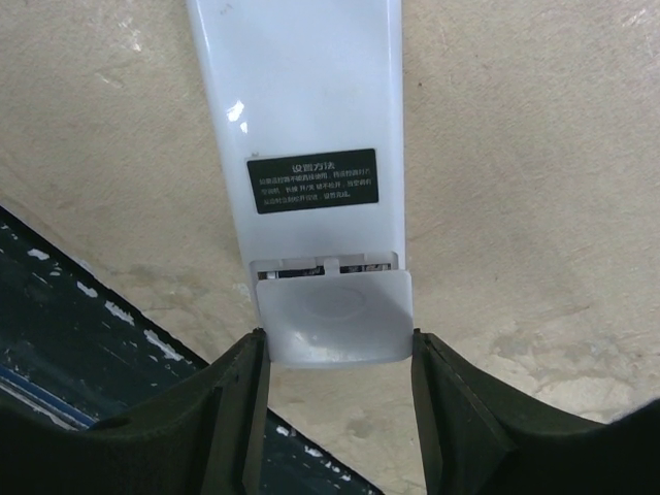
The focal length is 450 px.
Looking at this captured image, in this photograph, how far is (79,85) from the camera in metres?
0.137

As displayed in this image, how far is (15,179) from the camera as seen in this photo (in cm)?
15.3

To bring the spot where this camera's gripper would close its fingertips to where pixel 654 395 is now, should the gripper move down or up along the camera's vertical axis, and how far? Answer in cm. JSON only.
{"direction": "down", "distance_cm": 4.0}

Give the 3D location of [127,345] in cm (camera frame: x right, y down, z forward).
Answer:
(-8.2, 4.0, 18.5)

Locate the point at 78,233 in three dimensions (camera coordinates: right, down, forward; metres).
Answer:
(-0.089, -0.005, 0.163)

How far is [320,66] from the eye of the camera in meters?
0.115

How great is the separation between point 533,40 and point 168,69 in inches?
4.22

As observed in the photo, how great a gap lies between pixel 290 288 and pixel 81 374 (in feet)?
0.370

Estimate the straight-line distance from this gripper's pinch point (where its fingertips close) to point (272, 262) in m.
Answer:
0.033

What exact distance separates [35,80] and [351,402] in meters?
0.168

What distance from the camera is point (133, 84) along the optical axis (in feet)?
0.448

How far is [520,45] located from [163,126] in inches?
4.35

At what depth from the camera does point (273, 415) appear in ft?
0.680

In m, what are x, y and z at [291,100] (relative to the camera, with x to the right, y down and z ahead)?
(-0.010, -0.039, 0.118)

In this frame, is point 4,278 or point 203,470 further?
point 4,278

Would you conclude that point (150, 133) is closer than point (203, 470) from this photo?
No

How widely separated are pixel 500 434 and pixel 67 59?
5.84 inches

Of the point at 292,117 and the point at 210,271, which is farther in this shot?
the point at 210,271

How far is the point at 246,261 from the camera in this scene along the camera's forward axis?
0.142 metres

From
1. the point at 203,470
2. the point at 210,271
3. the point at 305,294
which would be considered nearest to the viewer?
the point at 203,470

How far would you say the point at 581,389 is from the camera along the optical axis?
0.640 ft

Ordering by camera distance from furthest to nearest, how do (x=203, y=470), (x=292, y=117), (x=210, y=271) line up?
1. (x=210, y=271)
2. (x=292, y=117)
3. (x=203, y=470)

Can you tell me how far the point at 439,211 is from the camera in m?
0.155

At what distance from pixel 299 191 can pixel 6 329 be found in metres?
0.138

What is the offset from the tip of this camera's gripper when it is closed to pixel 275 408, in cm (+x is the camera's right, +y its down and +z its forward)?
(-2.9, 4.6, 5.7)

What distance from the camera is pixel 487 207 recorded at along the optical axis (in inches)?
6.03

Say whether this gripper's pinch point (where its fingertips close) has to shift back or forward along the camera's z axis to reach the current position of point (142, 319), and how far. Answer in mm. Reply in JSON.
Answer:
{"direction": "forward", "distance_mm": 33}
